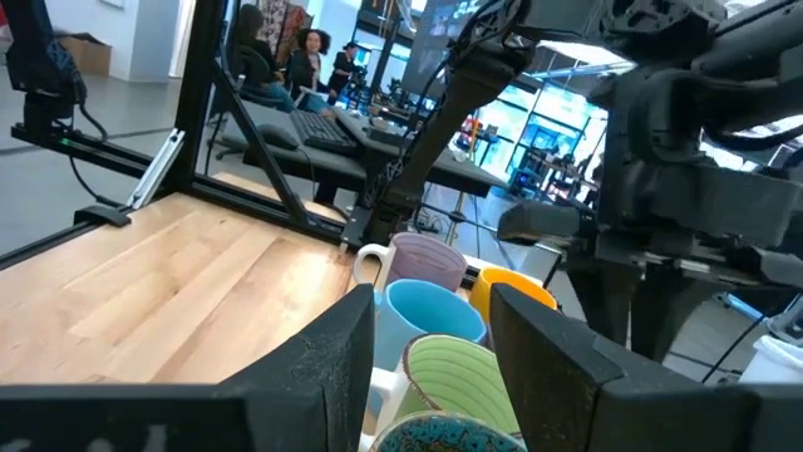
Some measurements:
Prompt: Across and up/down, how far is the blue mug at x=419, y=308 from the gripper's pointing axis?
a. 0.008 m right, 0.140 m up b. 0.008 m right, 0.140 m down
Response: b

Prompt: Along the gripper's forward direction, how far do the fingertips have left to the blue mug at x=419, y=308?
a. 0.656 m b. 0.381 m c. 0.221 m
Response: c

